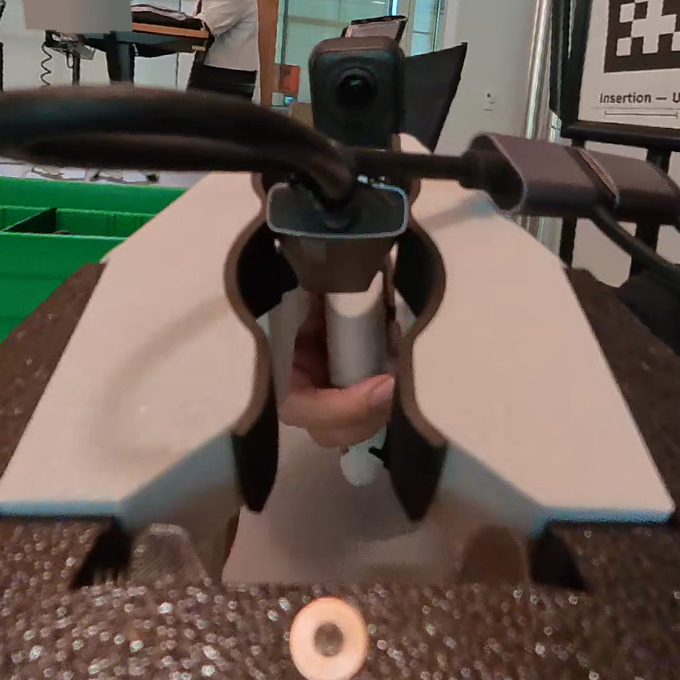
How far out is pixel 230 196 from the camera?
0.353ft

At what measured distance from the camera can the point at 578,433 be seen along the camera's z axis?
0.075 meters

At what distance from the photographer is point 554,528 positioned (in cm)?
6.8

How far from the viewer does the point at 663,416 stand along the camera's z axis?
7.7 centimetres

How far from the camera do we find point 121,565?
0.069 meters

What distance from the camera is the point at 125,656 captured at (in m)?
0.055

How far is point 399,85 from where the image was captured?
0.904ft

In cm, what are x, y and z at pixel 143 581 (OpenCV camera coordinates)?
(-1.8, 2.1, 6.3)

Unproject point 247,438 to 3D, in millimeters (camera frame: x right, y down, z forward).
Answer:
(-11, 10, 75)

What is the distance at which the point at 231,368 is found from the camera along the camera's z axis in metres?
0.081

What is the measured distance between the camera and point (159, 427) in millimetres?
75
